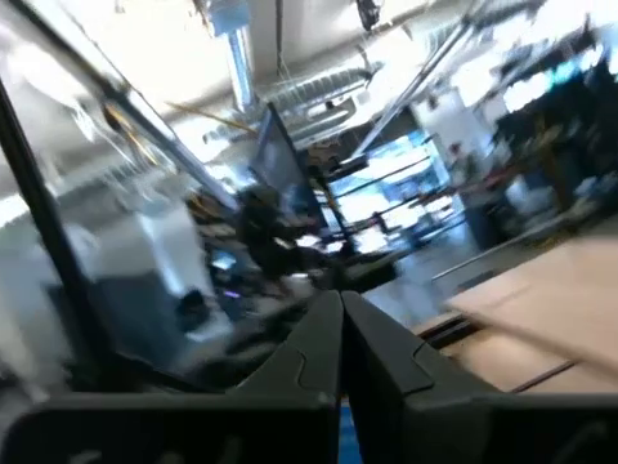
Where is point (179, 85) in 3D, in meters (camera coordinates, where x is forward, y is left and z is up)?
(3.740, 1.161, 1.309)

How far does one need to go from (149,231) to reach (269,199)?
431.5 centimetres

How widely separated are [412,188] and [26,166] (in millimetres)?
4727

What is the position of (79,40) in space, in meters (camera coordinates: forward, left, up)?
(2.427, 1.346, 1.120)

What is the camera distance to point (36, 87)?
10.654 feet

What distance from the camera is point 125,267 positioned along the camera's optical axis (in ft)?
14.749

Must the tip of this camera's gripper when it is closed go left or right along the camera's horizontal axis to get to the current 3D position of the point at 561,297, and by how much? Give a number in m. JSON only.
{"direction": "right", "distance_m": 0.227}

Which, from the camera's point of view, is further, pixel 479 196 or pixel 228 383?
pixel 479 196

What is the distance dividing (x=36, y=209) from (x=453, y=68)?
5.070m

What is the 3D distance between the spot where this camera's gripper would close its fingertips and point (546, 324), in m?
0.314

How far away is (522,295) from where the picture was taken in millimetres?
440

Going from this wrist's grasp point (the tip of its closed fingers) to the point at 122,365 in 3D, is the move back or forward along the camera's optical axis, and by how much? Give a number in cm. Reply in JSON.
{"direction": "forward", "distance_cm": 63.5}

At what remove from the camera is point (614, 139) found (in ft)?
14.411

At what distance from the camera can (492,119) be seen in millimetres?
4844

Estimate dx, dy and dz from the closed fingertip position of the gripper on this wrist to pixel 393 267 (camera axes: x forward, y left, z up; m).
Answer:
(1.073, -0.227, -0.080)

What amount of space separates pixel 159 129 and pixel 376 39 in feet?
8.216

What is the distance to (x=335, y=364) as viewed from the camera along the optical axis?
0.067 metres

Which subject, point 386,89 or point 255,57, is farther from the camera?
point 386,89

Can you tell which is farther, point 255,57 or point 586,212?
point 586,212

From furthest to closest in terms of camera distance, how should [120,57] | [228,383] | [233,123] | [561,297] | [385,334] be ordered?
[233,123] > [120,57] > [228,383] > [561,297] > [385,334]

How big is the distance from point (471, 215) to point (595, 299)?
4857mm

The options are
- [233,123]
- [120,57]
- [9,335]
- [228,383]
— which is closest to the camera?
[228,383]

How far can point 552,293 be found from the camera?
0.411 meters

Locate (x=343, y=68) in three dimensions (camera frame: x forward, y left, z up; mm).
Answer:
(4573, -370, 1774)

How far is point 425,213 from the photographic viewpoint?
506.8 centimetres

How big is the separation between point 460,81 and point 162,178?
361.1cm

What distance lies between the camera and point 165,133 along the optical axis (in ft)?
11.667
